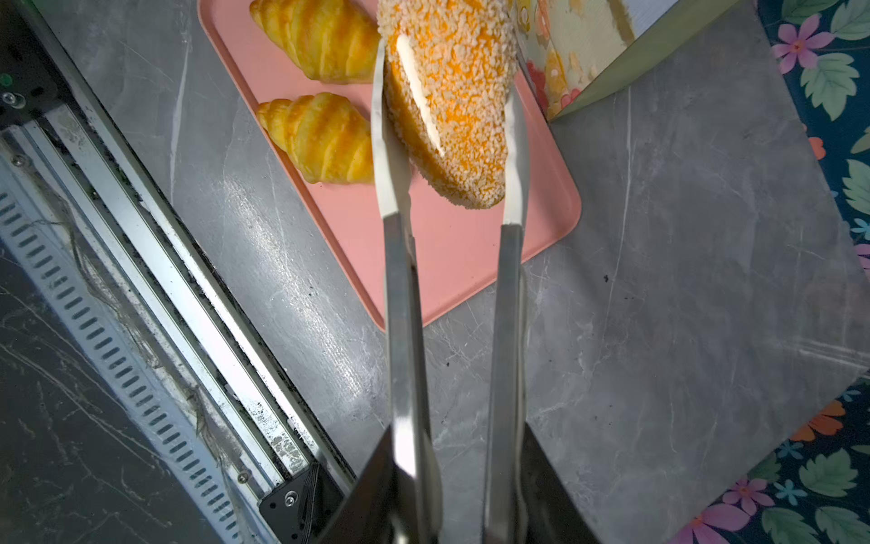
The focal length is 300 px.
End effector frame, image vertical: up or down toward the speckled bun at column 451, row 103?
A: up
B: down
Answer: A: up
how far do the fingers have to go forward to get to the speckled bun at column 451, row 103
A: 6.0 centimeters
B: 25.9 centimeters
C: 9.8 centimeters
D: 15.9 centimeters
Answer: A: 6.0 centimeters
